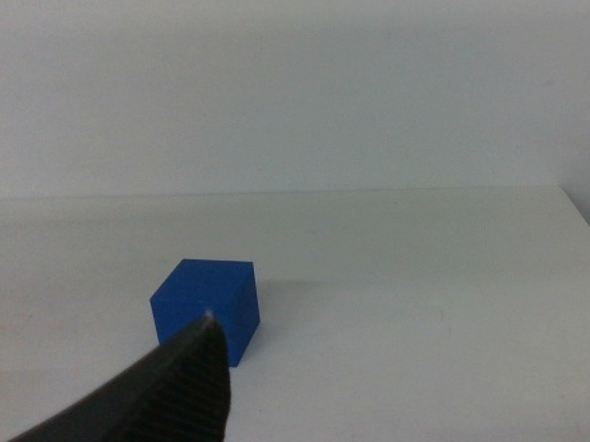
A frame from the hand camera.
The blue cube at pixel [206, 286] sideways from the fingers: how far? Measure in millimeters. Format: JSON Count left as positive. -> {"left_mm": 120}
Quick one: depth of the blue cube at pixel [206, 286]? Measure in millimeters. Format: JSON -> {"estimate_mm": 393}
